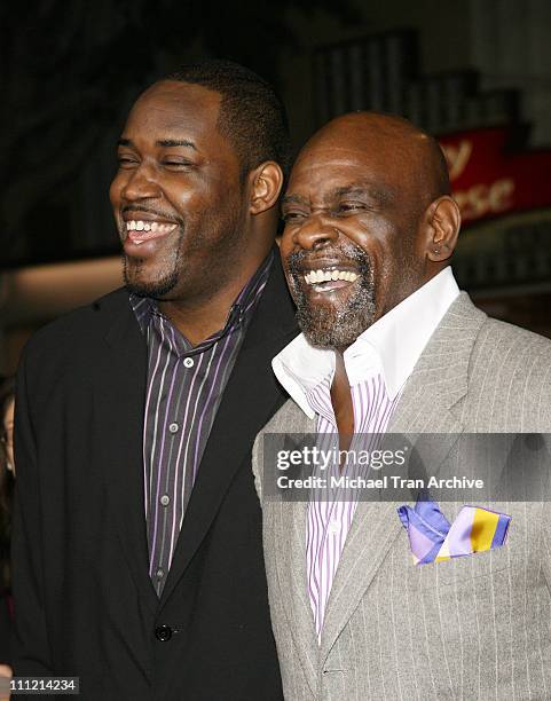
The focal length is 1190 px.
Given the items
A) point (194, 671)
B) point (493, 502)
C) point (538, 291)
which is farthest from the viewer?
point (538, 291)

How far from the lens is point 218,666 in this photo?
2.31m

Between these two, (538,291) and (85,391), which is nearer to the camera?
(85,391)

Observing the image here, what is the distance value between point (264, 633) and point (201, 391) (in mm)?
538

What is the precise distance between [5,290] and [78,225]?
818mm

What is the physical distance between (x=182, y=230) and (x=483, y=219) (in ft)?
18.1

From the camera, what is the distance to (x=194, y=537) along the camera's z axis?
2.33 m

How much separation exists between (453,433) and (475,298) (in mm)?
6085

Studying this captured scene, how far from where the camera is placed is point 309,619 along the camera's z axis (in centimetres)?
198

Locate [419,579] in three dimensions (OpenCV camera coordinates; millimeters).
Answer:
(225, 356, 1861)

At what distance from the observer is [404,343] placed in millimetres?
2066

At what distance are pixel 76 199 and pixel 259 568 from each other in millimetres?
7883

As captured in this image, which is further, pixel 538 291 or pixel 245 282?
pixel 538 291

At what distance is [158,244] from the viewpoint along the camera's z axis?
255cm

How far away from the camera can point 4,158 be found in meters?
8.36

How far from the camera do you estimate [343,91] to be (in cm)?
854

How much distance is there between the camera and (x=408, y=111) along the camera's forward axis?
26.4ft

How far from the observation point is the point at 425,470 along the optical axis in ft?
6.36

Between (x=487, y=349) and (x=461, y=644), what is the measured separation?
0.48m

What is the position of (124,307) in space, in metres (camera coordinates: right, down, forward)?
(-0.34, -0.10, 2.72)

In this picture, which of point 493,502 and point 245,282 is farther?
point 245,282

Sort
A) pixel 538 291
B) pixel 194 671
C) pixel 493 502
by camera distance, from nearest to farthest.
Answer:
pixel 493 502 → pixel 194 671 → pixel 538 291

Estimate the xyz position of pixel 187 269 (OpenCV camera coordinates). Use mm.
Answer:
(-191, -175, 2580)
